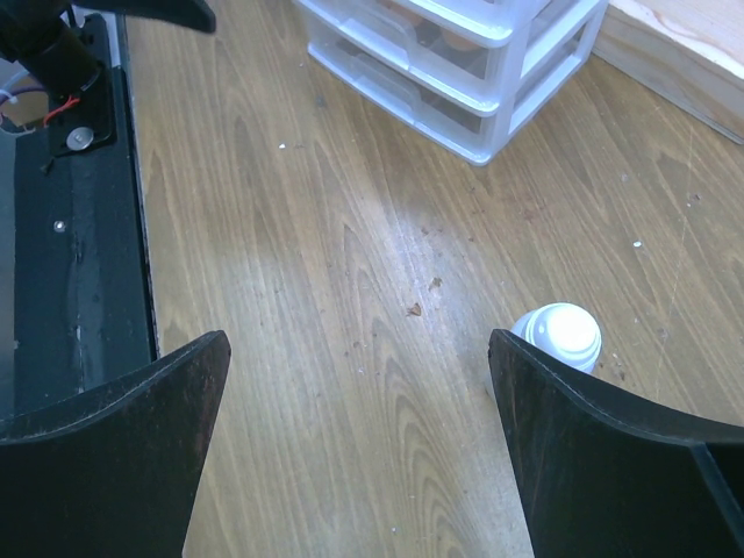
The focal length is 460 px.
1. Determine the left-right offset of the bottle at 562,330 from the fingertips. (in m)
The lateral shift required before the jaws line up with the bottle at 562,330 is 0.089 m right.
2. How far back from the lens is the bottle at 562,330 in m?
The distance from the camera to the bottle at 562,330 comes out to 0.201 m.
